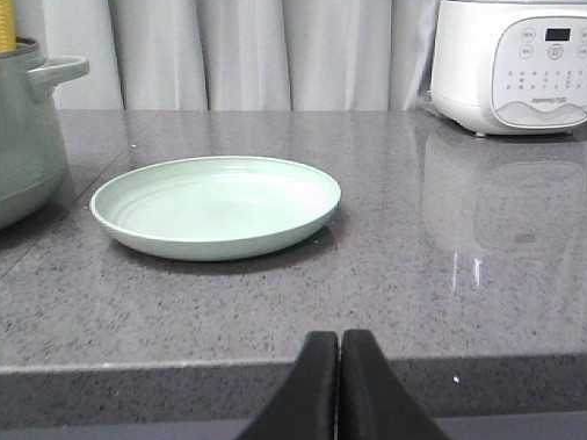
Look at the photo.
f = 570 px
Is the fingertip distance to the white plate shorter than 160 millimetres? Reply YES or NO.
NO
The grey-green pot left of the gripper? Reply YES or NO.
YES
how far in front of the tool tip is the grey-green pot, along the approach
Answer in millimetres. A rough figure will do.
That'd be 320 millimetres.
